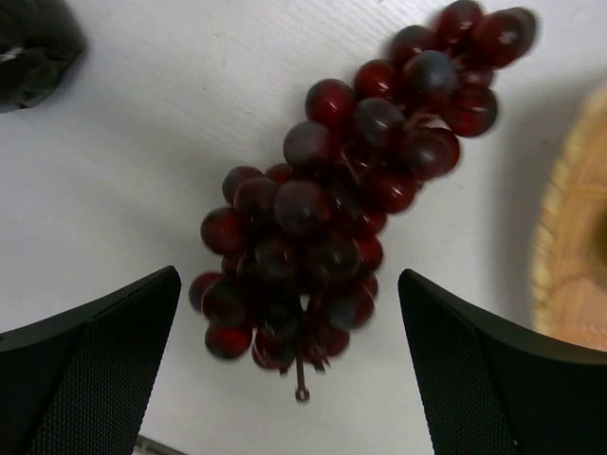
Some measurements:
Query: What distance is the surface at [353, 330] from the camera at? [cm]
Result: 14.9 cm
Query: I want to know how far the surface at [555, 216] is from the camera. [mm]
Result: 153 mm
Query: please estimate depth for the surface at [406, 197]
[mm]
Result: 137 mm
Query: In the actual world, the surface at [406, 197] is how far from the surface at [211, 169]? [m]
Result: 0.098 m
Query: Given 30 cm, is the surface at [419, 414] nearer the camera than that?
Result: Yes
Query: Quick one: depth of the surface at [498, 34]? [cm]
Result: 13.2 cm
